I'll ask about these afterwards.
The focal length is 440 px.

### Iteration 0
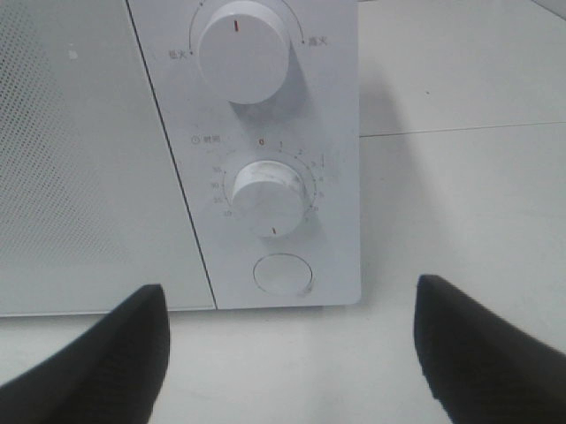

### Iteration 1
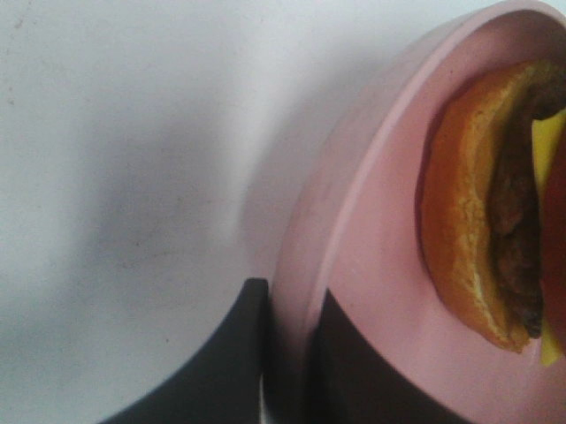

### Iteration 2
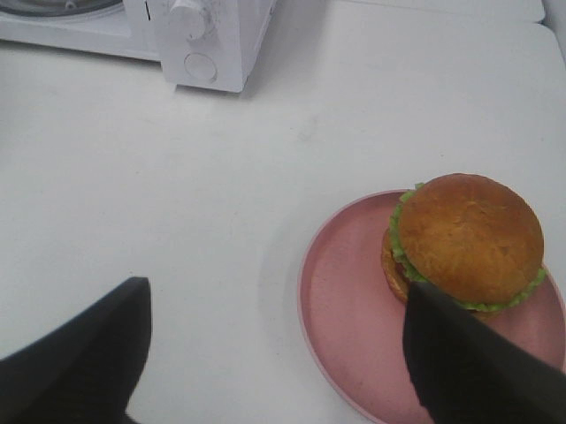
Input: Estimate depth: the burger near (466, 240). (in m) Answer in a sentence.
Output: From where the picture was taken, the burger near (466, 240) is about 0.300 meters away.
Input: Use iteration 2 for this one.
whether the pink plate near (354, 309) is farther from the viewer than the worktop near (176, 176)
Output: No.
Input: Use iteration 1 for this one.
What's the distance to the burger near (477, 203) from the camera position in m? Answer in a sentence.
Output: The depth of the burger near (477, 203) is 0.128 meters.
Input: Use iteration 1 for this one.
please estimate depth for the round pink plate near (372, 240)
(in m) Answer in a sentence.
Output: By my estimate, the round pink plate near (372, 240) is 0.137 meters from the camera.
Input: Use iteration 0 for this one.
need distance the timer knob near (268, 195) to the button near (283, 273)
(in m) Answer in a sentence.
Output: The Euclidean distance from the timer knob near (268, 195) to the button near (283, 273) measures 0.071 meters.
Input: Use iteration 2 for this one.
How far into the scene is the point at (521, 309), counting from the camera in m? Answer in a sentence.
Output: The point at (521, 309) has a depth from the camera of 0.365 meters.
